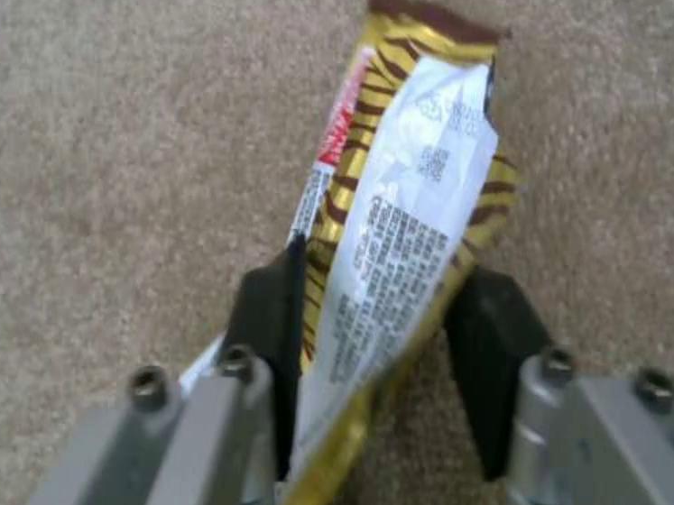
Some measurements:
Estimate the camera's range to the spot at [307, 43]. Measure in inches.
8.2in
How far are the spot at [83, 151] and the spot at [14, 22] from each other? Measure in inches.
4.0in
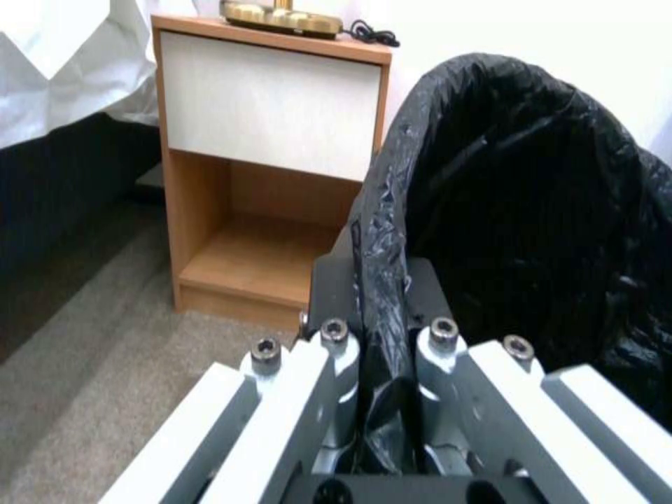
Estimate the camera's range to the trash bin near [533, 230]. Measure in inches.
8.2in
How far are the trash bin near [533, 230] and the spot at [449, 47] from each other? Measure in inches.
31.2in
